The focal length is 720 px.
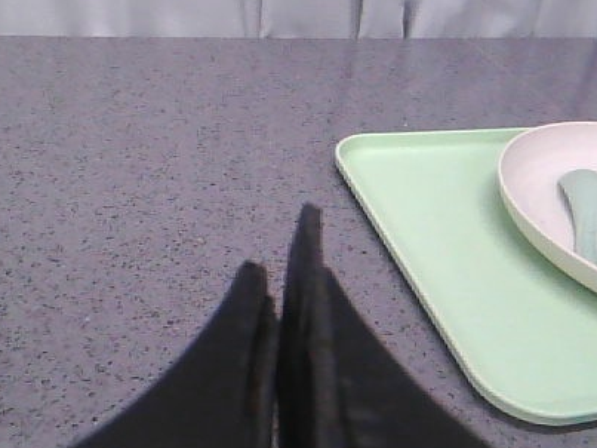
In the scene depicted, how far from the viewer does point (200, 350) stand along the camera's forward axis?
93 mm

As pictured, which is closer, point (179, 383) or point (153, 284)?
point (179, 383)

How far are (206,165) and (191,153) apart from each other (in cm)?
1.9

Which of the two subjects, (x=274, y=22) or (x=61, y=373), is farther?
(x=274, y=22)

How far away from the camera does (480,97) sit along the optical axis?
66.5 centimetres

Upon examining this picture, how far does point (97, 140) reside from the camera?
0.524 meters

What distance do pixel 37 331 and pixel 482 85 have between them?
1.584 feet

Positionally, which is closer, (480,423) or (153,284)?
(480,423)

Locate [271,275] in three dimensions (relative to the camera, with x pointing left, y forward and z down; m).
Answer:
(0.015, 0.417, 0.029)

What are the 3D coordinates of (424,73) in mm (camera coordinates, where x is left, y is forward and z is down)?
(-123, 699, -147)

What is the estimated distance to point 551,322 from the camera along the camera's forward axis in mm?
406

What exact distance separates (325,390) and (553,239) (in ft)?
1.207

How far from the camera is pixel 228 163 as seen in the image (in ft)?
1.692

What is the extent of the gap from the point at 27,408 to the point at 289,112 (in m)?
0.341

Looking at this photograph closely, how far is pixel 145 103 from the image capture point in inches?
22.93

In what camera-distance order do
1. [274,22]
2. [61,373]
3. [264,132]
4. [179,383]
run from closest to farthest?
[179,383], [61,373], [264,132], [274,22]

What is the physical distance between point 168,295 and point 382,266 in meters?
0.127

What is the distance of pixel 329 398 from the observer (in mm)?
81

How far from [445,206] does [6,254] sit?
0.902 feet

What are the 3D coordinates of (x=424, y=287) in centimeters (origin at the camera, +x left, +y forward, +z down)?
(-7.1, 41.7, 3.5)

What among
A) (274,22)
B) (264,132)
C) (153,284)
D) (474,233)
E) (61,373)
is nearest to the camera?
(61,373)

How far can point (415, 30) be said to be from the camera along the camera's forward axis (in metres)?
0.789

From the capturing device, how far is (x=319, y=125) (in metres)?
0.583
